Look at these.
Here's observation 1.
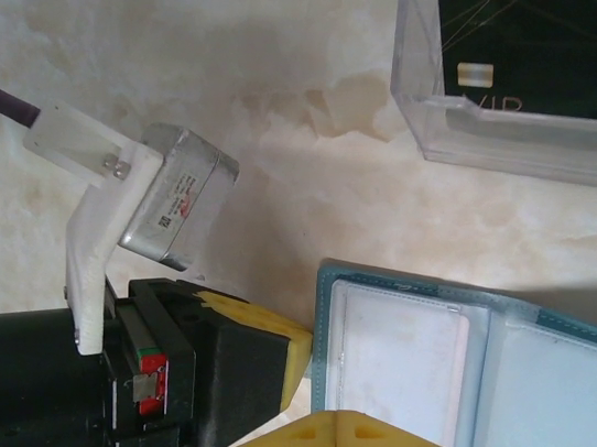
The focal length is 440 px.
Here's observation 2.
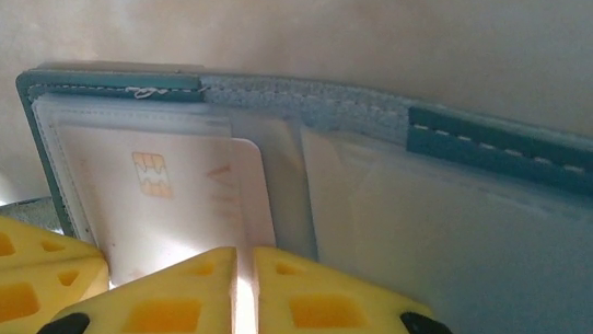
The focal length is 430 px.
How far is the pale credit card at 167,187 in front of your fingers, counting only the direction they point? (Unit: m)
approx. 0.010 m
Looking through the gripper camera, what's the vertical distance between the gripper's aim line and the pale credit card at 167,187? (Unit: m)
up by 0.014 m
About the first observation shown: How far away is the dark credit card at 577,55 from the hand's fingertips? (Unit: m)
approx. 0.117 m
